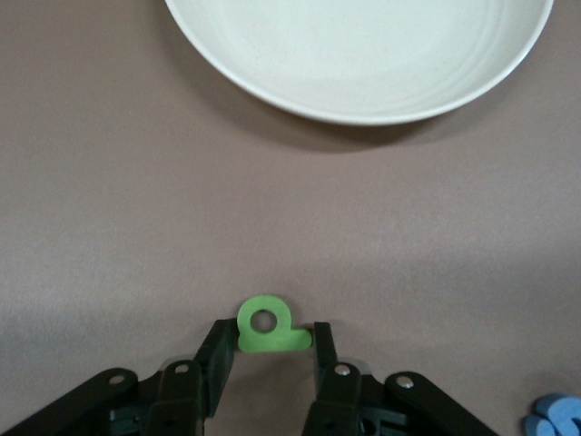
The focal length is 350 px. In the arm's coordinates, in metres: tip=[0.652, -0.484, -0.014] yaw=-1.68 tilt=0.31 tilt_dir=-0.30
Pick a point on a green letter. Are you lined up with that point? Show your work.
Green letter: at (268, 328)
Going straight down, the gripper lands at: (271, 355)
Gap right in the image ≈ -0.001 m
Gap up in the image ≈ 0.013 m
Image right, in the arm's axes = (cos(yaw), sin(yaw)) = (cos(-1.68), sin(-1.68)) = (-0.109, -0.994)
Image up, in the arm's axes = (-sin(yaw), cos(yaw)) = (0.994, -0.109)
Move = gap right × image right + gap up × image up = -0.001 × (-0.109, -0.994) + 0.013 × (0.994, -0.109) = (0.013, 0.000) m
Target = tip + move = (0.652, -0.484) + (0.013, 0.000) = (0.665, -0.484) m
Distance to move = √(0.013² + 0.000²) = 0.013 m
Lined up (within 0.02 m)? 0.013 < 0.02, so yes
